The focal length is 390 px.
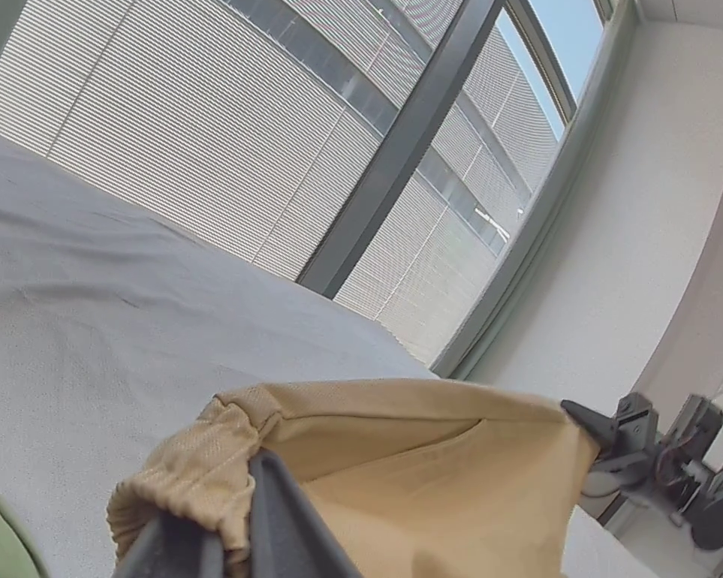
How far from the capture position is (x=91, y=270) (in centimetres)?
39.5

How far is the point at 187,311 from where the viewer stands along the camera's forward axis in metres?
0.504

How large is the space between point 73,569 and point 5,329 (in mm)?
189

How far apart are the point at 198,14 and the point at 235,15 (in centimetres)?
11.6

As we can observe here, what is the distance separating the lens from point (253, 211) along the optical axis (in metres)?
1.262

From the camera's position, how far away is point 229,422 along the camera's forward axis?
8.4 centimetres

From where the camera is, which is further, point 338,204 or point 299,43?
point 338,204

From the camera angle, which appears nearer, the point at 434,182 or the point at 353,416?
the point at 353,416

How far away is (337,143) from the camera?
137.4 cm

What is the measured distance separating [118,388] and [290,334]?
48.5cm

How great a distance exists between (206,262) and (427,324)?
141.4 centimetres

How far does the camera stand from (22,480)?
0.145m

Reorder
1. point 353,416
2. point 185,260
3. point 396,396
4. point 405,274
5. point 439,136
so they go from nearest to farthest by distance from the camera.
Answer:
point 353,416
point 396,396
point 185,260
point 439,136
point 405,274

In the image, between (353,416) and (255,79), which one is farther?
(255,79)

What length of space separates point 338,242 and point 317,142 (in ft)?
1.274

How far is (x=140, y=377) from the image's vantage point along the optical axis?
0.302 meters

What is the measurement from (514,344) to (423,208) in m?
0.978

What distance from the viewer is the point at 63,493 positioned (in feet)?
0.531

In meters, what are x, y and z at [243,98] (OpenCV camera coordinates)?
(-0.332, -0.581, 1.059)

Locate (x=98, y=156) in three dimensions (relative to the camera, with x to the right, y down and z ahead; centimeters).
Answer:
(-68.7, -35.8, 83.8)

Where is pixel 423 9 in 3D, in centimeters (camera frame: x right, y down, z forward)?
(32.2, -109.5, 138.5)

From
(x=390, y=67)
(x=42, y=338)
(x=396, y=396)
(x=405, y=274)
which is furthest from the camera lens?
(x=405, y=274)

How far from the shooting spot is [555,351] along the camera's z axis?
6.647 feet
